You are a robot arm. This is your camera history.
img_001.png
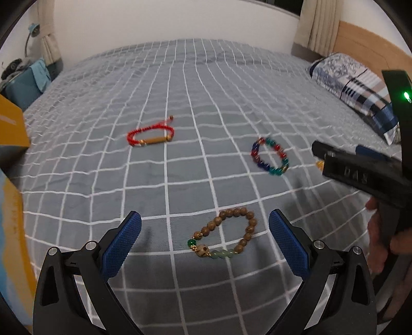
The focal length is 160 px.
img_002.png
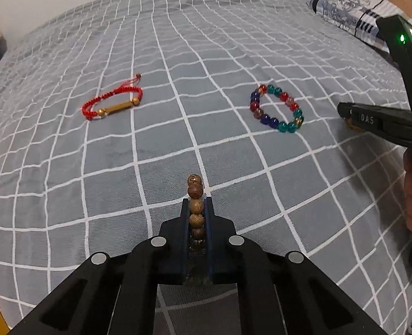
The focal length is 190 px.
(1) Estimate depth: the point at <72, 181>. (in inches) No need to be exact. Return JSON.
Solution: {"estimate_in": 5}
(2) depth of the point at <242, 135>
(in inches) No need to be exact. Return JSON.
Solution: {"estimate_in": 6}
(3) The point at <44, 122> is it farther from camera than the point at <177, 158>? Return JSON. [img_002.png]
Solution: {"estimate": true}
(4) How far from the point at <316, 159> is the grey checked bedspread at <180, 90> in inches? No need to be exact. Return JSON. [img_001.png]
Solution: {"estimate_in": 14}
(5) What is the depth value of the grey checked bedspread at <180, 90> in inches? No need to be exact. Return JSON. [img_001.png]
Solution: {"estimate_in": 14}
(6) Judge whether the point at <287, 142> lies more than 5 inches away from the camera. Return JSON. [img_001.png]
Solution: {"estimate": true}
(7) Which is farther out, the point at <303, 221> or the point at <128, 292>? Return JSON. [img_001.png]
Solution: {"estimate": "point at <303, 221>"}
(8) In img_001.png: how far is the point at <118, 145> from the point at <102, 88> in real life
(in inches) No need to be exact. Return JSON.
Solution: {"estimate_in": 15}
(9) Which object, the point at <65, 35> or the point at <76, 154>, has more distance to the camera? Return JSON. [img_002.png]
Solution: {"estimate": "point at <65, 35>"}
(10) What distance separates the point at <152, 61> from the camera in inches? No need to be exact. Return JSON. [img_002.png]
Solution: {"estimate_in": 10}
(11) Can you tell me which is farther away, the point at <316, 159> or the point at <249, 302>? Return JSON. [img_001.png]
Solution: {"estimate": "point at <316, 159>"}
